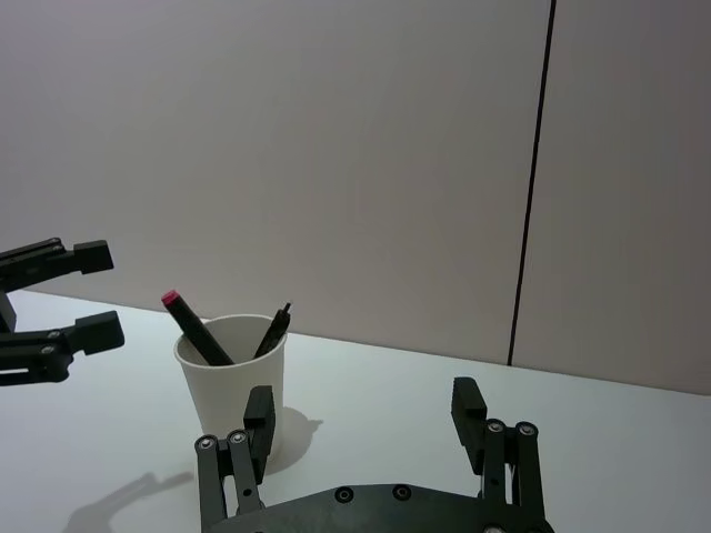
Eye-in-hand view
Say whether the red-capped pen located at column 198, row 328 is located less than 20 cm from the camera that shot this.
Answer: no
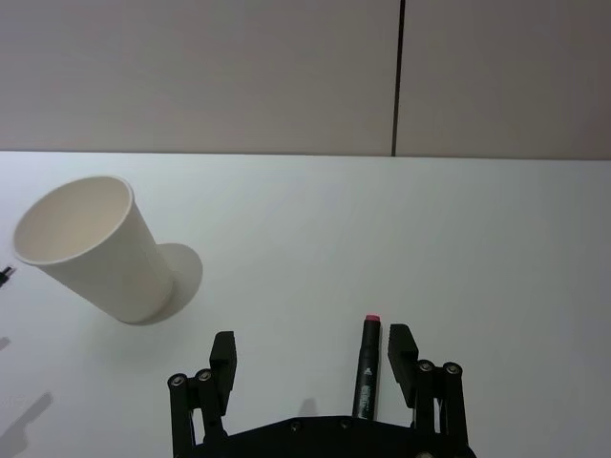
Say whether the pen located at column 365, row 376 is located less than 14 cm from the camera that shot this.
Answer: no
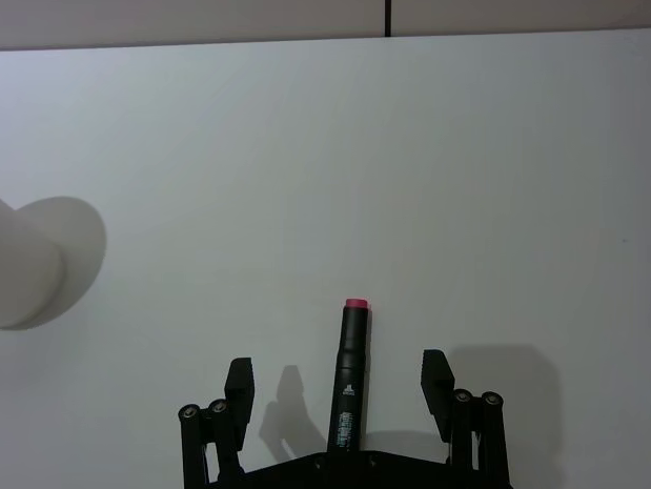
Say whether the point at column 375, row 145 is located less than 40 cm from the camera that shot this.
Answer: yes
